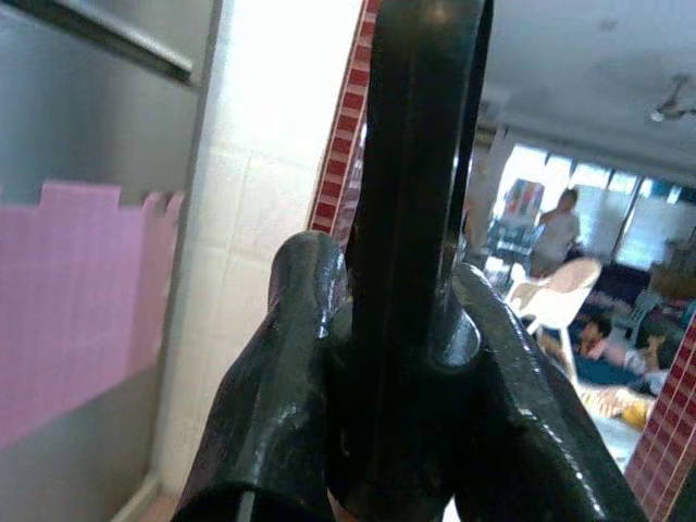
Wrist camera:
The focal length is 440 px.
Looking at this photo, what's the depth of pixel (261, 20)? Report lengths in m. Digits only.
0.950
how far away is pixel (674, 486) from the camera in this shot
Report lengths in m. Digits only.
0.957
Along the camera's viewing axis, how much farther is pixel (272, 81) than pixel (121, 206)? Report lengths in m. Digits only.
0.201
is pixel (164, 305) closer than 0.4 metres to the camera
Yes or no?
no
